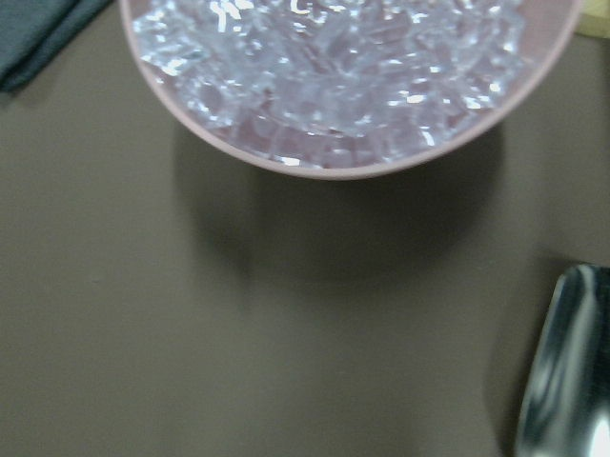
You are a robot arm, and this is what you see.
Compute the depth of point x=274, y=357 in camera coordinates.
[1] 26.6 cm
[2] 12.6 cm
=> 1
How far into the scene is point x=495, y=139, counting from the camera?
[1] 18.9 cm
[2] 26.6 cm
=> 2
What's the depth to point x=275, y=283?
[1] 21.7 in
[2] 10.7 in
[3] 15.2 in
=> 2
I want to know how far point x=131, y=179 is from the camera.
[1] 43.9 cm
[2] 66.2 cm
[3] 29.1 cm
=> 3
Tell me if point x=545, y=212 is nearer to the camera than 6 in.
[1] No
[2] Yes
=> 1
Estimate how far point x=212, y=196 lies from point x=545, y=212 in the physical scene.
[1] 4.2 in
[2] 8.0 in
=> 2
